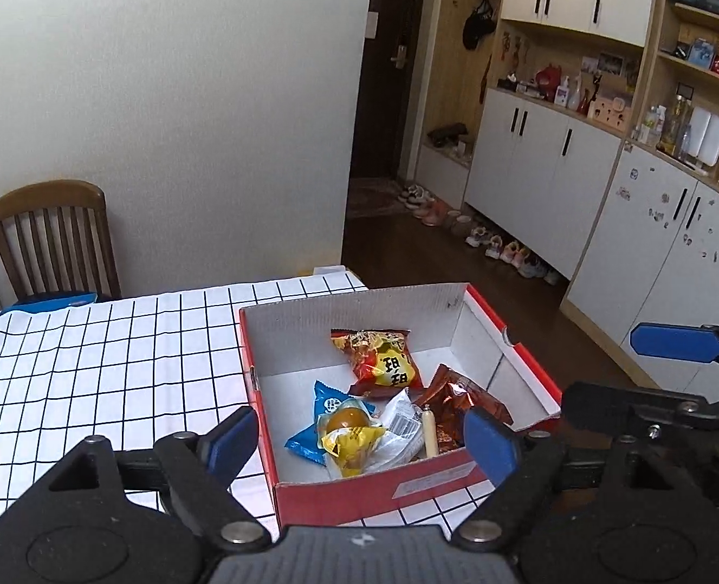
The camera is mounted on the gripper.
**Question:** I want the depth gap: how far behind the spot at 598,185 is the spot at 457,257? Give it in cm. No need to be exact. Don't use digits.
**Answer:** seventy-two centimetres

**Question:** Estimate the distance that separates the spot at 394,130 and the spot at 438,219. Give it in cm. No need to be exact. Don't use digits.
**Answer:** ninety centimetres

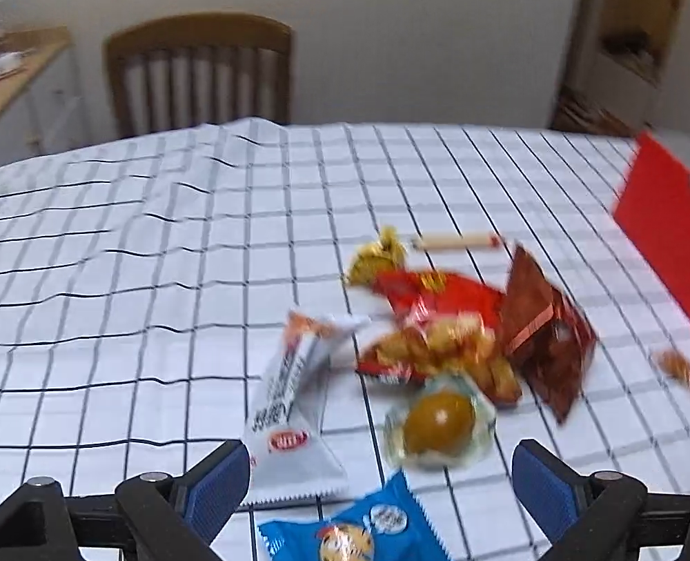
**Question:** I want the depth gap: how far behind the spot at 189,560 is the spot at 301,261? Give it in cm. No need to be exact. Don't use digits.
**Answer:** thirty-six centimetres

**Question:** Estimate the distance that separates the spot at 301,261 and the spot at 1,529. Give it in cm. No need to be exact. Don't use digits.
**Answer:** thirty-seven centimetres

